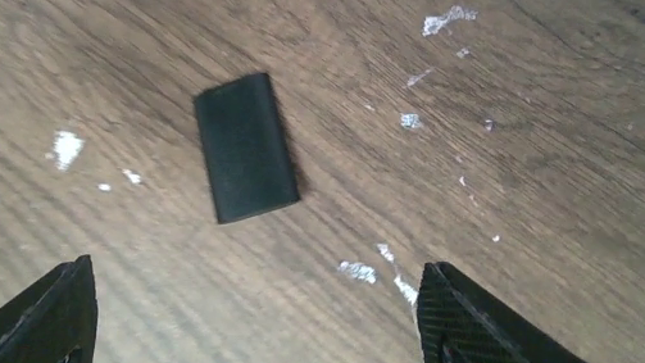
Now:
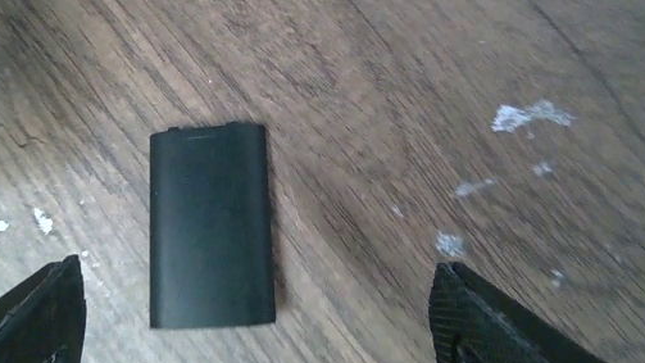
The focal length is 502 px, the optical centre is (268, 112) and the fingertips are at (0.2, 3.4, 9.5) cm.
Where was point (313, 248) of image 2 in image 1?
[317, 147]
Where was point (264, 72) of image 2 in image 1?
[260, 38]
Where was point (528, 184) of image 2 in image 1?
[456, 65]
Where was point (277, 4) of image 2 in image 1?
out of view
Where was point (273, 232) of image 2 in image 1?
[288, 143]
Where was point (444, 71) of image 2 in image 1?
[381, 4]
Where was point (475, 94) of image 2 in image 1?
[405, 14]
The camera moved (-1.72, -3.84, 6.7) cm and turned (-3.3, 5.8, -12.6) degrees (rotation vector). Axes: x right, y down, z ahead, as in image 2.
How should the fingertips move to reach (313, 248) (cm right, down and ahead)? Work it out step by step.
In image 1: (317, 147)
Lens distortion: small
With the camera's turn undone = (317, 147) rotated by (3.3, -5.8, 12.6) degrees = (261, 122)
Disparity in y = 122 - 248 = -126 px
Pixels from centre = 122 - 112 = 10 px
Depth = (focal length · move down - pixels from centre · move ahead) / disparity = (502 · (-3.84) - 10 · 6.7) / (-126) = (-1927.68 - 67) / (-126) = -1994.68 / (-126) = 15.8 cm
Right of the camera = (x - centre x) · depth / focal length = (313 - 268) · 15.8 / 502 = 1.4 cm
Down from the camera = (y - centre y) · depth / focal length = (248 - 112) · 15.8 / 502 = 4.3 cm
From the fingertips = (right, down, depth) - fingertips = (1.4, 4.3, 15.8) - (0.2, 3.4, 9.5) = (1.2, 0.9, 6.3) cm
Between the fingers? no
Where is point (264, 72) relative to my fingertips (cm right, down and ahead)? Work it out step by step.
In image 1: (260, 38)
Lens distortion: small
With the camera's turn undone = (260, 38) rotated by (3.3, -5.8, 12.6) degrees = (229, 2)
Disparity in y = 2 - 72 = -70 px
Pixels from centre = 2 - 112 = -110 px
Depth = (focal length · move down - pixels from centre · move ahead) / disparity = (502 · (-3.84) - (-110) · 6.7) / (-70) = (-1927.68 - (-737)) / (-70) = -1190.68 / (-70) = 17.0 cm
Right of the camera = (x - centre x) · depth / focal length = (264 - 268) · 17.0 / 502 = -0.1 cm
Down from the camera = (y - centre y) · depth / focal length = (72 - 112) · 17.0 / 502 = -1.4 cm
From the fingertips = (right, down, depth) - fingertips = (-0.1, -1.4, 17.0) - (0.2, 3.4, 9.5) = (-0.3, -4.8, 7.5) cm
Between the fingers? no
